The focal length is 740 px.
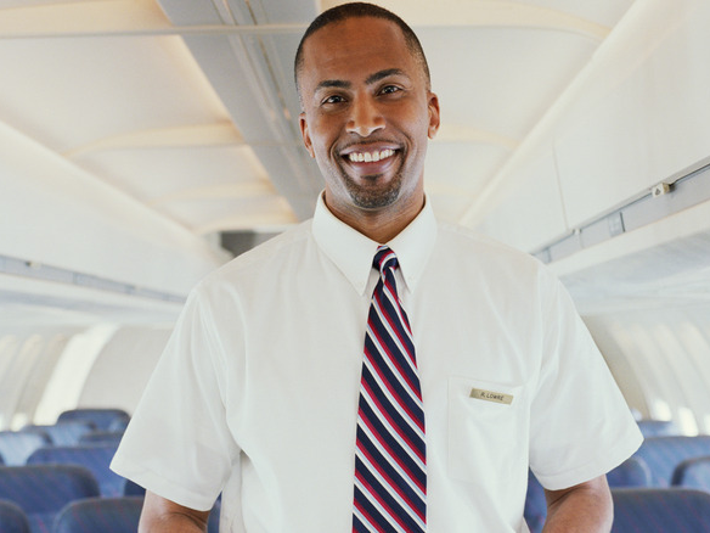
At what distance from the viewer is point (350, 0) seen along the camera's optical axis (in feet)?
11.9

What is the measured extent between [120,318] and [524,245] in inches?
260

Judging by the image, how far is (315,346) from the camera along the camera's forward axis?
5.02 ft

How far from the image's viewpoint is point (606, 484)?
1604mm

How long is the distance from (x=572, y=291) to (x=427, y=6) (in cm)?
292

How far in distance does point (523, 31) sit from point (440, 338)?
9.20ft

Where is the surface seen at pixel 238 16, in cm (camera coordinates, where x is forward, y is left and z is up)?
(316, 49, 106)

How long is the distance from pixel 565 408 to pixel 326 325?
0.54m

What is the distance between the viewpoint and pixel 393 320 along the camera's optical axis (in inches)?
59.7

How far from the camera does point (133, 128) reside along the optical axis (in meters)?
5.59

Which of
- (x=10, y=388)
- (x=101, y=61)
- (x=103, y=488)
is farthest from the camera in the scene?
(x=10, y=388)

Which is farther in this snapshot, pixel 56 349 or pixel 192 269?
pixel 56 349

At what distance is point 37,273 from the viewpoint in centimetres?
520

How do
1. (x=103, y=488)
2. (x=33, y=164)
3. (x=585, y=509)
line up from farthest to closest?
(x=103, y=488), (x=33, y=164), (x=585, y=509)

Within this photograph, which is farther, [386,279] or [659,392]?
[659,392]

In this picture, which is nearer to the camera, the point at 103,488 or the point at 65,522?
the point at 65,522

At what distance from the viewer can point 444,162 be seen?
22.2 feet

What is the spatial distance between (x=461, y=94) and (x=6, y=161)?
9.61ft

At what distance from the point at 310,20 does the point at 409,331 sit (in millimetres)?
2049

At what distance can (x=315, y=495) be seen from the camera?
1.42 m

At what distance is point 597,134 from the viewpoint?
3386 millimetres

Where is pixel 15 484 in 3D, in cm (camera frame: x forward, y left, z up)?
(461, 209, -134)

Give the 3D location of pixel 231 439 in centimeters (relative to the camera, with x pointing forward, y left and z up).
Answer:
(154, 25, -36)
